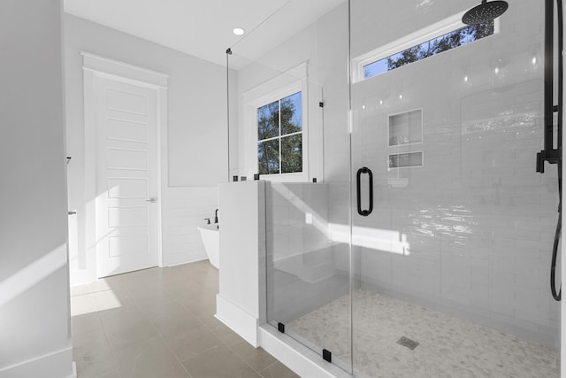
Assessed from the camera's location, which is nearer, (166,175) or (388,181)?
(388,181)

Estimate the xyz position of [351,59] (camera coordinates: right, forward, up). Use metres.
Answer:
(0.62, 2.40, 1.16)

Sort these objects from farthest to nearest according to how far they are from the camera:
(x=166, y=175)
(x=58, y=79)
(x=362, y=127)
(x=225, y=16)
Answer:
(x=166, y=175), (x=225, y=16), (x=362, y=127), (x=58, y=79)

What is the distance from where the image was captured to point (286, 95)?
2773mm

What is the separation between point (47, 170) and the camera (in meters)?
1.48

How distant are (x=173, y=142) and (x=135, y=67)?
1002mm

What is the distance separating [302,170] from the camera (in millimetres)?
2467

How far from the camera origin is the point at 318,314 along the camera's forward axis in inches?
80.2

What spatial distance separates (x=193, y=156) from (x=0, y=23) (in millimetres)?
2577

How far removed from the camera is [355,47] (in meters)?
2.40

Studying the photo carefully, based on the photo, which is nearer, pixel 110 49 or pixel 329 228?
pixel 329 228

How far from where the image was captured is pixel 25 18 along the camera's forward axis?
142cm

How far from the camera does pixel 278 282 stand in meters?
2.02

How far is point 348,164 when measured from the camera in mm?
2377

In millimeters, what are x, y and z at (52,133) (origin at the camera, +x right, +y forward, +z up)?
(-1291, 1498, 312)

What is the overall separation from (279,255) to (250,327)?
1.76 feet

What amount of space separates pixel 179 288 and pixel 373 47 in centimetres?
304

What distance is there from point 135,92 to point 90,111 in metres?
0.59

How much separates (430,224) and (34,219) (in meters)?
2.59

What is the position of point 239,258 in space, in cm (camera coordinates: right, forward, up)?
(-34, 209, -55)

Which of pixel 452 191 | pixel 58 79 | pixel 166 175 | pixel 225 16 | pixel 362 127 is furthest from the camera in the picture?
pixel 166 175

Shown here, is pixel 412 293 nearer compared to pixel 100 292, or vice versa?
pixel 412 293

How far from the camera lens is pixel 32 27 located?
4.71ft
